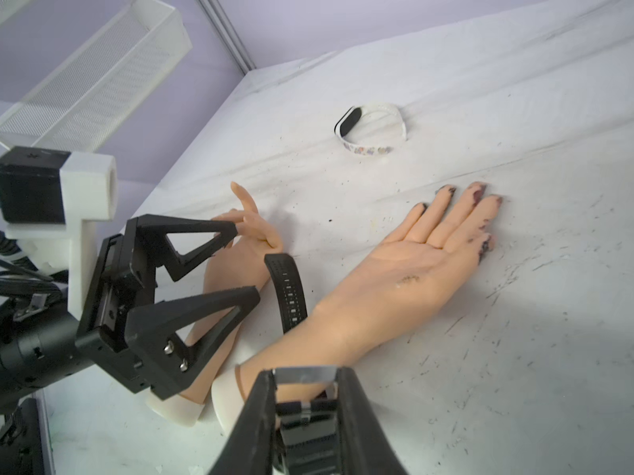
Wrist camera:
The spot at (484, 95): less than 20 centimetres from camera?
nope

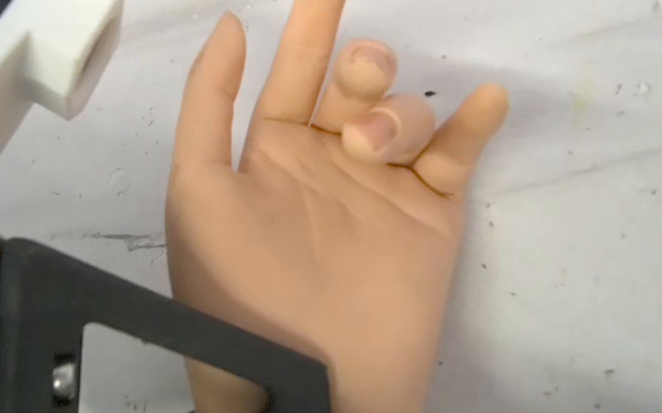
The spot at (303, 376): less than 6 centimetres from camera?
nope

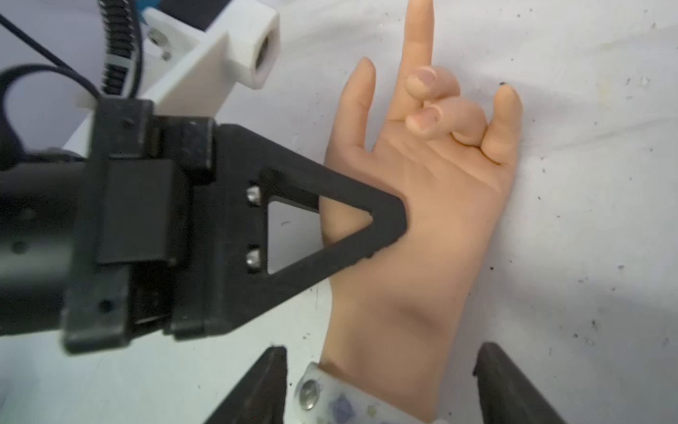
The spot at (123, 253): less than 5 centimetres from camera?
nope

